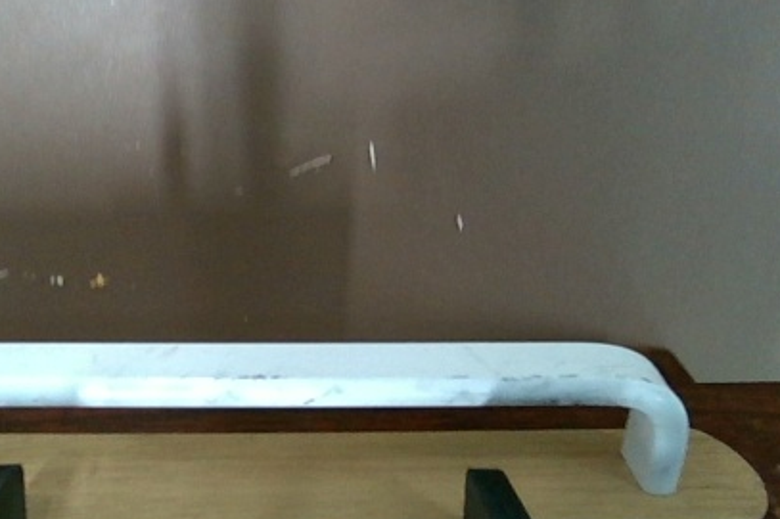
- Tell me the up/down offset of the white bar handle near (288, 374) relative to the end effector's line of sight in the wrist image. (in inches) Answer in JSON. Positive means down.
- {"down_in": -0.8}
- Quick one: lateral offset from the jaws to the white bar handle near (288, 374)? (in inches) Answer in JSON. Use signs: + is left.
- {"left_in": -0.4}
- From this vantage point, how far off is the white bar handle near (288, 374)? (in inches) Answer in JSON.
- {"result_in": 7.1}
